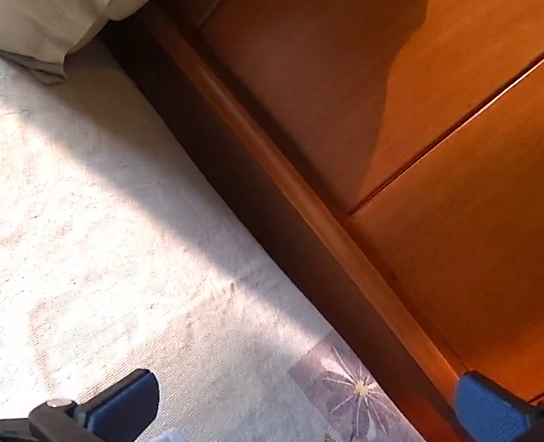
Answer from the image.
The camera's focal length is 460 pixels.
How far do you reckon the point at (367, 127) is from the point at (463, 118)?
[A] 8.8 cm
[B] 4.2 cm
[C] 18.5 cm
[D] 38.9 cm
A
Camera-wise, the point at (330, 259) or the point at (463, 118), which is closer?
[A] the point at (330, 259)
[B] the point at (463, 118)
B
Which lies at the greater depth: the point at (367, 127) or the point at (522, 130)?
[A] the point at (367, 127)
[B] the point at (522, 130)
A
what is distance of the point at (42, 15) to the camera
[A] 72.6 cm
[B] 153.9 cm
[C] 34.2 cm
[D] 326.6 cm
C
How far is the point at (164, 176) from the point at (330, 259)?
[A] 32.0 cm
[B] 17.4 cm
B
Tell me: the point at (152, 404) or the point at (164, 176), which is nearer the camera?
[A] the point at (164, 176)
[B] the point at (152, 404)
B
Estimate, in the real 3D scene, the distance from the point at (152, 404) to the point at (42, 15).
[A] 36.5 cm
[B] 22.9 cm
A
